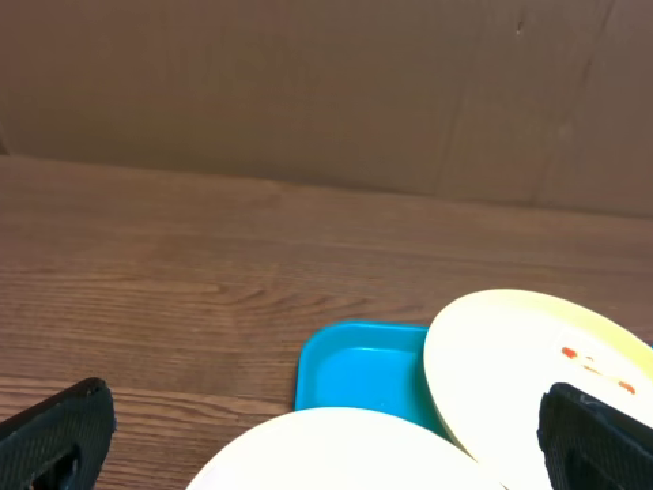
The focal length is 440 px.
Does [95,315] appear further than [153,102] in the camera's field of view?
No

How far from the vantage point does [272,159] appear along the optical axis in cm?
61.0

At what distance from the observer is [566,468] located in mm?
86

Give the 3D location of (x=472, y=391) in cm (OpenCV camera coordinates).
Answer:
(10.0, 10.0, 30.0)

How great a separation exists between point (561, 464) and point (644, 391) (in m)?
0.293

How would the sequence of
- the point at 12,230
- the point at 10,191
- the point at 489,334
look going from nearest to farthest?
the point at 489,334 → the point at 12,230 → the point at 10,191

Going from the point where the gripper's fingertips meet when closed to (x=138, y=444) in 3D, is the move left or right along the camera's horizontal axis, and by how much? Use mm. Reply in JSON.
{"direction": "left", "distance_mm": 110}

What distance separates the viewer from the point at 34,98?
58.6cm

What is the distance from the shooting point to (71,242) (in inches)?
17.06

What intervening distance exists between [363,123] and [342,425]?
0.421 m

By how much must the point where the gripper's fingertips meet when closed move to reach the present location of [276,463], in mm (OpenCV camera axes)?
(-25, 78, 130)

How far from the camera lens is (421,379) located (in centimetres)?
32.2

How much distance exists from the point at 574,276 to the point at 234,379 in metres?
0.372

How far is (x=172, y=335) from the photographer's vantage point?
13.31 inches

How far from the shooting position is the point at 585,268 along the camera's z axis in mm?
486

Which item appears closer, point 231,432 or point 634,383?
point 231,432

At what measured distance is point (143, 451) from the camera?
10.03 inches

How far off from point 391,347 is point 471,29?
0.386 metres

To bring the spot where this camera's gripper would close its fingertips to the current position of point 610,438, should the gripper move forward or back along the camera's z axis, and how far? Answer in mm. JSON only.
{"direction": "back", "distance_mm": 22}

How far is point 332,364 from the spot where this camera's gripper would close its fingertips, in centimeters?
23.6

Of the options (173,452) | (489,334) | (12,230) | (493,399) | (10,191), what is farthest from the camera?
(10,191)

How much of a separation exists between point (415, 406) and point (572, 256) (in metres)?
0.320

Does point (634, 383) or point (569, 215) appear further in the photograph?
point (569, 215)

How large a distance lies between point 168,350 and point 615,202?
0.623 metres

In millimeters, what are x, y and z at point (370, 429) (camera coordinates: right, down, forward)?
(25, 103, 246)

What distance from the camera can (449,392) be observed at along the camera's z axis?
11.12 inches

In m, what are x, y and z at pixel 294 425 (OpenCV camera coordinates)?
(-0.017, 0.097, 0.236)
